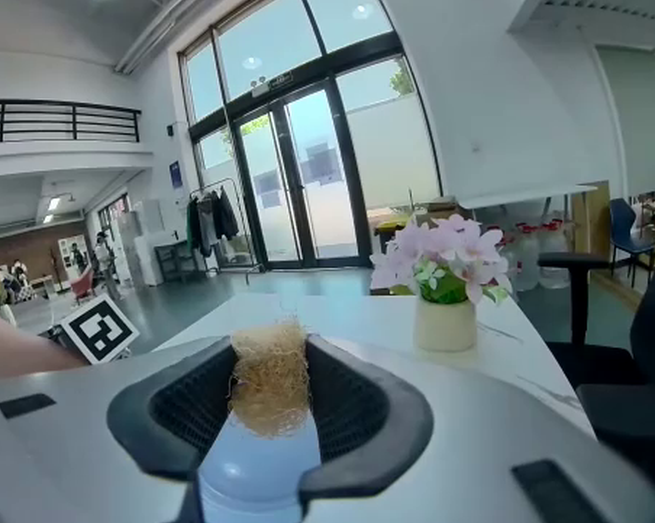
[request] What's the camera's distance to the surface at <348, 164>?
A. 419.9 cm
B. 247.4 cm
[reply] B
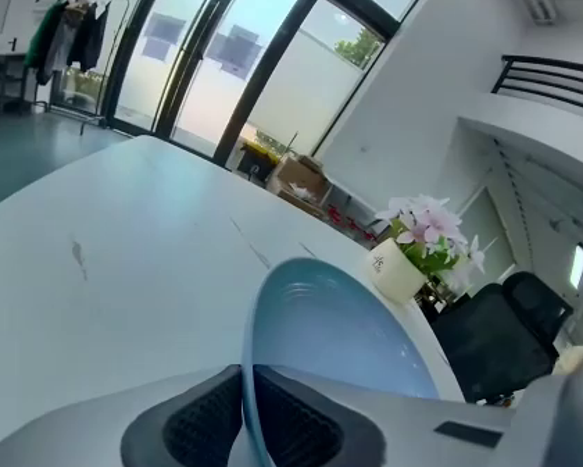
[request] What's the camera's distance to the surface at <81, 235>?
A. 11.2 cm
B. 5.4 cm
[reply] A
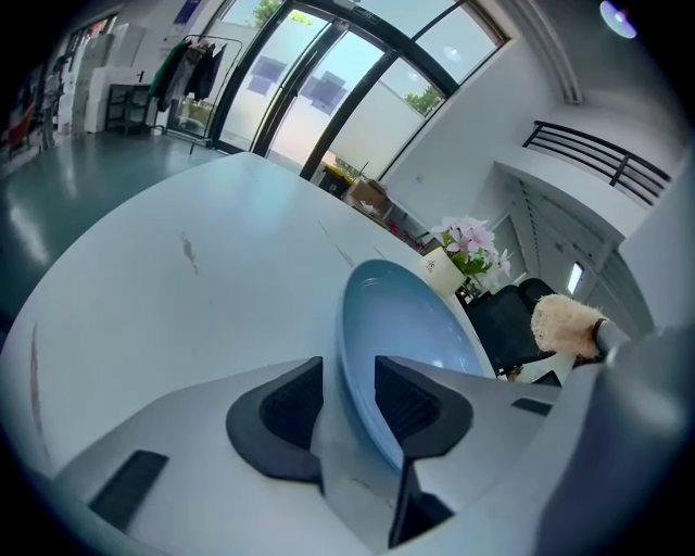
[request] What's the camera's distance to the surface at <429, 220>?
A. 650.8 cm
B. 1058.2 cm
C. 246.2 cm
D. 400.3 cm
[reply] C
